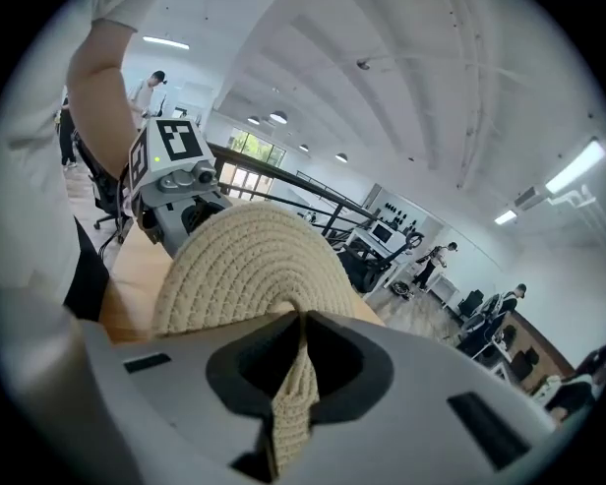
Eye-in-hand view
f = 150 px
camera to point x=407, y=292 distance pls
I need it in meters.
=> ~2.77 meters
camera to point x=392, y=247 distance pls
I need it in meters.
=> ~1.80 meters
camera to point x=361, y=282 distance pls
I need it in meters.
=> ~1.42 meters
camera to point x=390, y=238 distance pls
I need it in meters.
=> ~1.79 meters
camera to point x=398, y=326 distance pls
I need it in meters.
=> ~1.80 meters
